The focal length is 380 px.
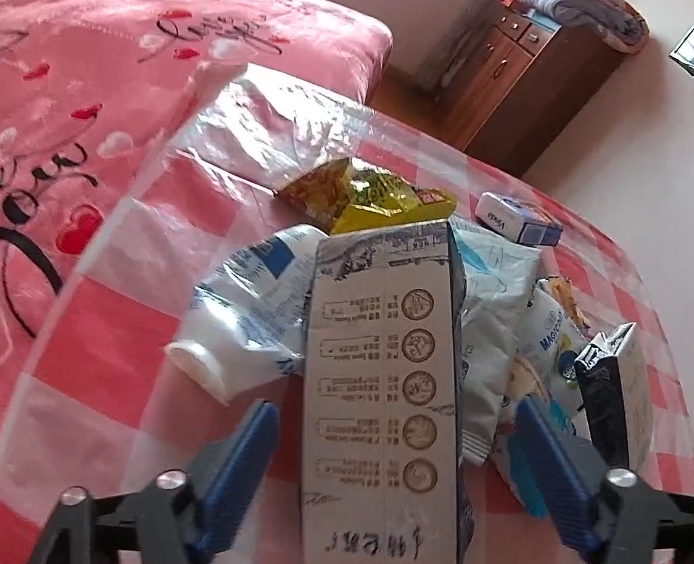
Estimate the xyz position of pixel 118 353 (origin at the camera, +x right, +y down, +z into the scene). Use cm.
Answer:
(-10.0, 2.9, 14.1)

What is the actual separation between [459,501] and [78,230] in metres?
0.34

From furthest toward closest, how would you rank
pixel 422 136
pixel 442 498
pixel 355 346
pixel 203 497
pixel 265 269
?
pixel 422 136 > pixel 265 269 > pixel 355 346 > pixel 442 498 > pixel 203 497

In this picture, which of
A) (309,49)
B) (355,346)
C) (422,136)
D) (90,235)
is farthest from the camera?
(309,49)

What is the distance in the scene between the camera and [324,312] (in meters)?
0.14

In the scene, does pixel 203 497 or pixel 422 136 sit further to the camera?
pixel 422 136

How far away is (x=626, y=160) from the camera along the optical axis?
951mm

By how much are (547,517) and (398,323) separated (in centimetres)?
16.2

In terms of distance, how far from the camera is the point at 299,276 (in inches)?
6.81

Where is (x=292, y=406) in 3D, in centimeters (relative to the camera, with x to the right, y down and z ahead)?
(-2.5, 5.5, 16.1)

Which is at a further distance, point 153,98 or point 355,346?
point 153,98

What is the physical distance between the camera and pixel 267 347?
0.495ft

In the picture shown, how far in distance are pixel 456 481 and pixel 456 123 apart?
1907 mm

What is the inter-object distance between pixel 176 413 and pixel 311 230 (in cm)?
10.4

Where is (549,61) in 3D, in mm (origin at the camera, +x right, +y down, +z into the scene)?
(746, -877, 1133)

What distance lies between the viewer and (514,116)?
1.36 metres

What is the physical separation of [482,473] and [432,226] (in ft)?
0.44

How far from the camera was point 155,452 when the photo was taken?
125 millimetres

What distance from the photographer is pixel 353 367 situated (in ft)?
0.42

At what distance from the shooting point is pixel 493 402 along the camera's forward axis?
5.80 inches

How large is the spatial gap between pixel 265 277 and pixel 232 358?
0.146 ft

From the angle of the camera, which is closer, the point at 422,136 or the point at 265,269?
the point at 265,269

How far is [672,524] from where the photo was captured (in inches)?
1.66
